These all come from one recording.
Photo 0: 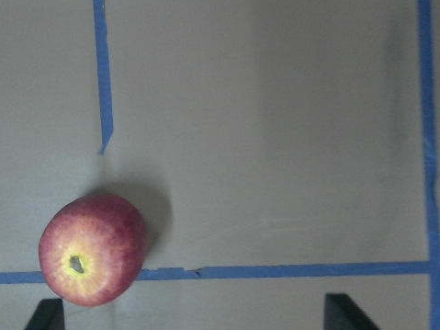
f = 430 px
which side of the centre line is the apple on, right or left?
left
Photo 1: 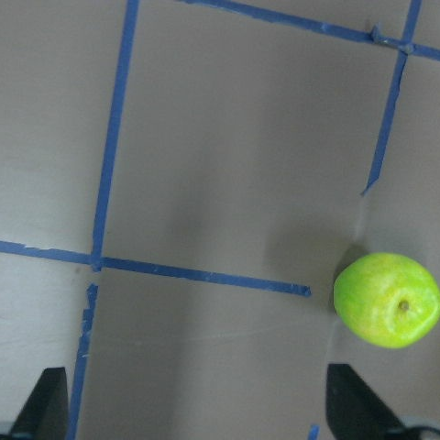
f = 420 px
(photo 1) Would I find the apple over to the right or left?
right
